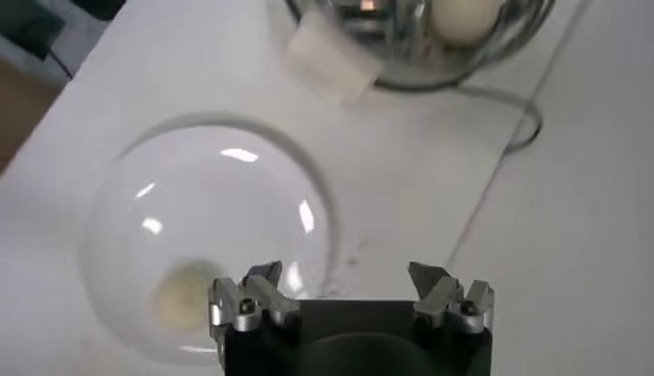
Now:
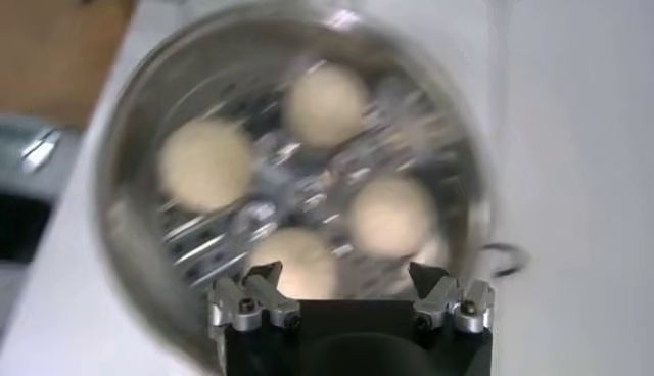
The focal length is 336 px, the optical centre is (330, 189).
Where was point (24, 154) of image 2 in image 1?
out of view
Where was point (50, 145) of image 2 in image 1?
out of view
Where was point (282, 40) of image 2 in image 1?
out of view
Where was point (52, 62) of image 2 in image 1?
out of view
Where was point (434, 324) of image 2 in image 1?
on the gripper
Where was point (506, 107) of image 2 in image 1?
[584, 23]
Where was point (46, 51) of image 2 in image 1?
out of view
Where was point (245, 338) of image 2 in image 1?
on the gripper
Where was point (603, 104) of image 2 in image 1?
out of view
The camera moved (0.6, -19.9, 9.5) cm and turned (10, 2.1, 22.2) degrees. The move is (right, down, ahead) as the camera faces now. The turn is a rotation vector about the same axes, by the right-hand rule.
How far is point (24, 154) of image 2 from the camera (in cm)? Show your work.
Same point in image 1: out of view, so can't triangulate
Depth by eye ≈ 83.6 cm
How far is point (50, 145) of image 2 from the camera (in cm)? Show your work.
Same point in image 1: out of view, so can't triangulate
Depth by eye ≈ 85.6 cm
